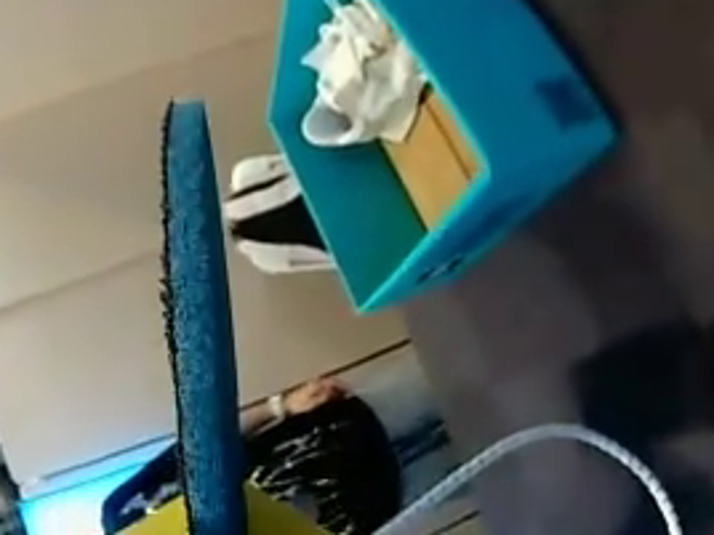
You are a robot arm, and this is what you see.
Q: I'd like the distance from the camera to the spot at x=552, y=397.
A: ~607 millimetres
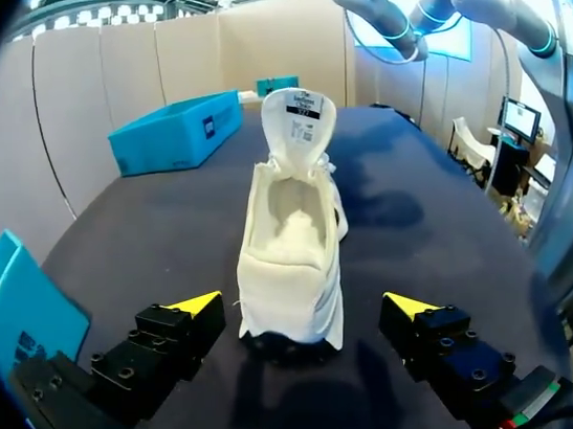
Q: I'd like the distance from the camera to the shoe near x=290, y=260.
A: ~105 millimetres
